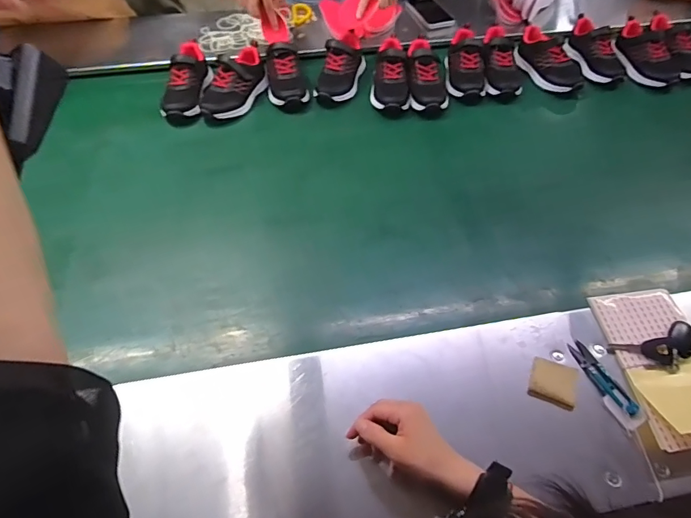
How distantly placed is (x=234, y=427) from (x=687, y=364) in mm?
576

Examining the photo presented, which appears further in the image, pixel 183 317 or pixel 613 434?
pixel 183 317

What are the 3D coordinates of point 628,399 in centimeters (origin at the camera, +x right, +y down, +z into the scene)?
(35.0, 17.4, 50.5)

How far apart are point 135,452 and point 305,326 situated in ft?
0.83

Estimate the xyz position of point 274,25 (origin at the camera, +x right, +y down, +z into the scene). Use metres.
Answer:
(-0.157, -0.519, 0.968)

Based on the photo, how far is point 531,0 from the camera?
105.0cm

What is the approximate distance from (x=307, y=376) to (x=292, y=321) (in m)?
0.10

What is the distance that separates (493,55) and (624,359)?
70.0 centimetres

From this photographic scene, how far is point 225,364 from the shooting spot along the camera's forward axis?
1.958 ft

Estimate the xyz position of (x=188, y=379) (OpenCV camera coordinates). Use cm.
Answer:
(-20.3, 15.7, 57.5)

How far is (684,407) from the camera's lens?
1.635 ft

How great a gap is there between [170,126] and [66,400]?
835mm

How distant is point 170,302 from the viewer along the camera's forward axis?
2.168ft

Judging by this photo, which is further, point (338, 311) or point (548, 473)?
point (338, 311)

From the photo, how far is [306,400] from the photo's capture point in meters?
0.55

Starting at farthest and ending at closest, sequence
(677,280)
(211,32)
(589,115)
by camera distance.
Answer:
(211,32)
(589,115)
(677,280)

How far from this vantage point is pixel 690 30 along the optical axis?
916 mm

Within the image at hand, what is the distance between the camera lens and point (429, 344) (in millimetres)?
570

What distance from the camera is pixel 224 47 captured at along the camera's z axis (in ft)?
3.42

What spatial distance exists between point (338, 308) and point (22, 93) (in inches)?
18.50

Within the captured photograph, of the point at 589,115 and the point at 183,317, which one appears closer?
the point at 183,317

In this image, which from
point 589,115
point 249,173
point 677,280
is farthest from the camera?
point 589,115

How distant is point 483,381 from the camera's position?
543 millimetres
